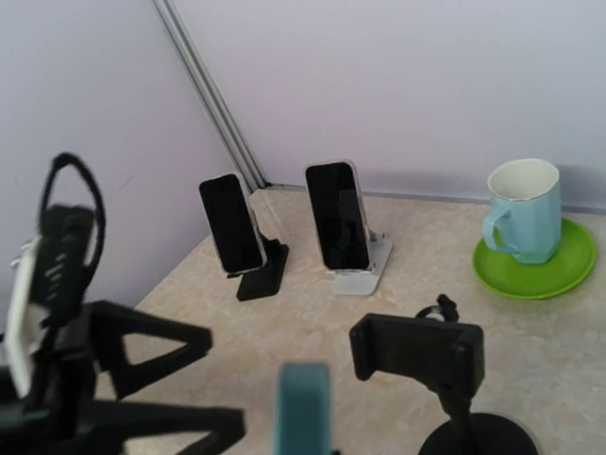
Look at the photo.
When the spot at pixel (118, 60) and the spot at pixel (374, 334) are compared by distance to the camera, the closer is the spot at pixel (374, 334).
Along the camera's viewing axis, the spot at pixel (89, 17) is 0.769 metres out.
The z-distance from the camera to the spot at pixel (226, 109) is 0.983 metres.
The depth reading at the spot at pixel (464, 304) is 0.562 metres.
